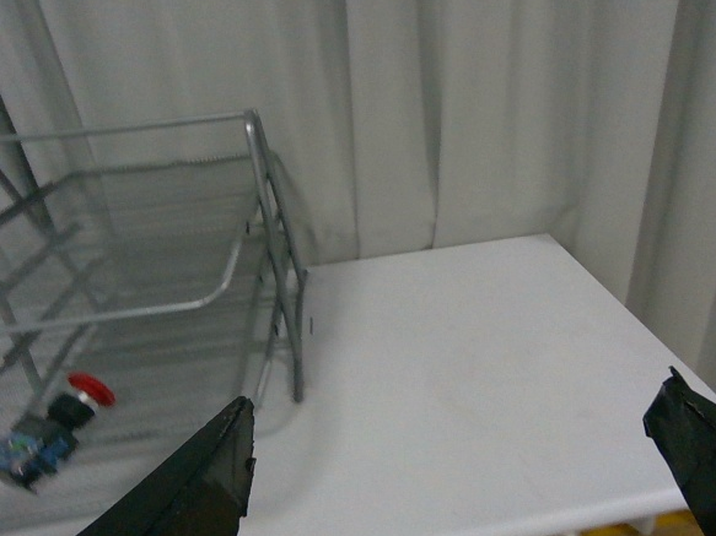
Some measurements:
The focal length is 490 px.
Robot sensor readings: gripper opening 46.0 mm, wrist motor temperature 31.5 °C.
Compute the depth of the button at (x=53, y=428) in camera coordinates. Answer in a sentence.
The distance from the camera to the button at (x=53, y=428) is 339 mm.

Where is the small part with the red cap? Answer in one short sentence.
It is in the lower part of the wire rack.

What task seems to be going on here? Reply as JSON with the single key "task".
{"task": "picking up or placing a red-capped part at a wire rack"}

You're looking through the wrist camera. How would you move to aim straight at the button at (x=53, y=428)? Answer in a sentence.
The lateral and vertical move bringing the gripper in line with the button at (x=53, y=428) is 247 mm to the left and 185 mm down.

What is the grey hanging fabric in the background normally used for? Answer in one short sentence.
A curtain is normally used to screen off an area or block light.

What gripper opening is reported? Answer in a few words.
46.0 mm

